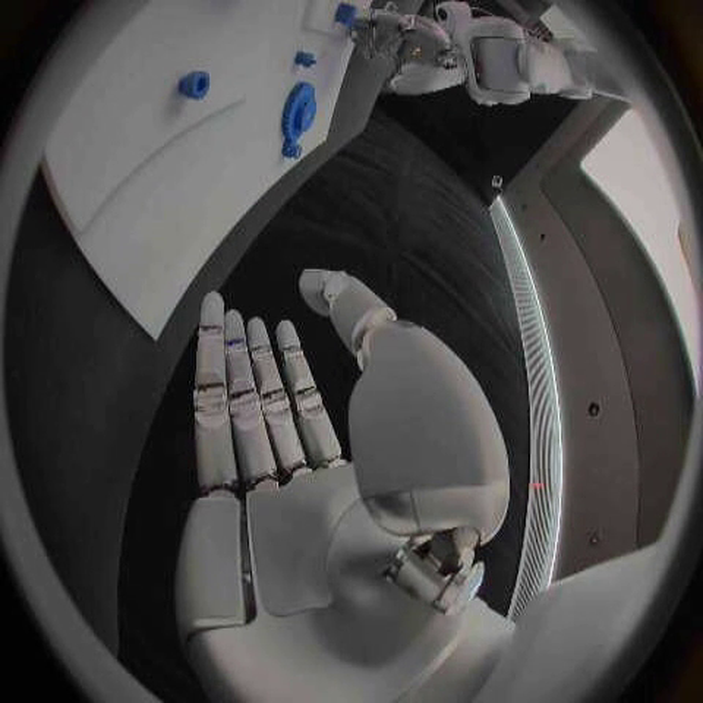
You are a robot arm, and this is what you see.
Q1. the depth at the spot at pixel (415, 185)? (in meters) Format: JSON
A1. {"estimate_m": 1.301}

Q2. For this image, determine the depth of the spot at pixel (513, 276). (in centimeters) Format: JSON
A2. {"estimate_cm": 160.0}

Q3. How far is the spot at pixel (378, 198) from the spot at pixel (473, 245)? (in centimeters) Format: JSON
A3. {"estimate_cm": 98.9}

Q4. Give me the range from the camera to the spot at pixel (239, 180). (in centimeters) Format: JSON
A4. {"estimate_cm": 15.5}

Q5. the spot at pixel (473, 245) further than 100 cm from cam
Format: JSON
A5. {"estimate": true}

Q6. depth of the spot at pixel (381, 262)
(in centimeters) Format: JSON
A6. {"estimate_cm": 89.2}

